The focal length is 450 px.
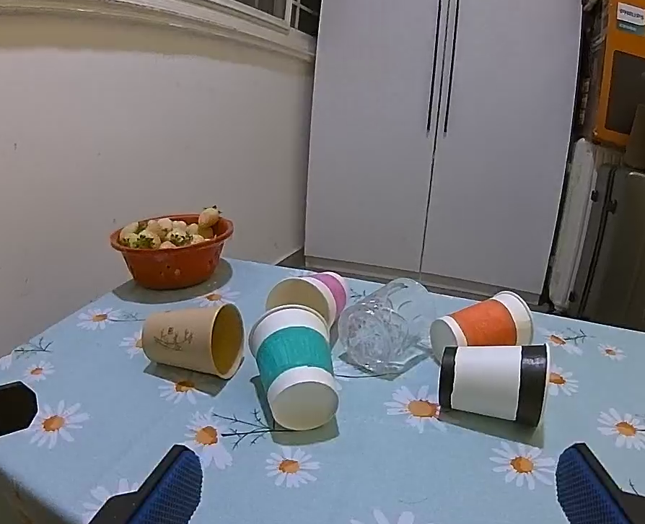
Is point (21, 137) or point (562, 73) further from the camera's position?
point (562, 73)

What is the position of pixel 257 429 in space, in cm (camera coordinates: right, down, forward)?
(-5.5, 13.4, 33.9)

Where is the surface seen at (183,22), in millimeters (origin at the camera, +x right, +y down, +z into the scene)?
(-358, -608, 958)

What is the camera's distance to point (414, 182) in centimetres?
167.7

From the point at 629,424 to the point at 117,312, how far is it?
609 mm

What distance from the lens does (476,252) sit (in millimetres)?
1668

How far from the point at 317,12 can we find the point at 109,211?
125.1cm

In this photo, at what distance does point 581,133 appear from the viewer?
1.369 metres

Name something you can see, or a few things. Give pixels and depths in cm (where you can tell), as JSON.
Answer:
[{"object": "teal-banded cup", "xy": [293, 367], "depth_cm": 33.2}, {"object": "brown cup", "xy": [194, 341], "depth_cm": 38.1}, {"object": "pink cup", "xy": [309, 295]}, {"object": "black-and-white cup", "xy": [495, 382], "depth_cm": 32.8}, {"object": "clear glass", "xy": [382, 330]}, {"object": "orange cup", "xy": [484, 322], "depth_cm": 41.4}]

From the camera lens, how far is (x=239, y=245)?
4.904 feet

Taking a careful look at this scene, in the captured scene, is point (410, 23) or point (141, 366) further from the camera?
point (410, 23)

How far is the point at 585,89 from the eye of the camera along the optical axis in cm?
131.0

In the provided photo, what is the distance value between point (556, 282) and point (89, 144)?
1550mm

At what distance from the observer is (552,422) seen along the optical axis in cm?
34.2

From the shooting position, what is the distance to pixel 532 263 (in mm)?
1597

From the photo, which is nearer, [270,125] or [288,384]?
[288,384]

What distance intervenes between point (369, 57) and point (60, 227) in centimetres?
128.8

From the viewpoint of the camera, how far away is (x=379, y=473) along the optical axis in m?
0.293
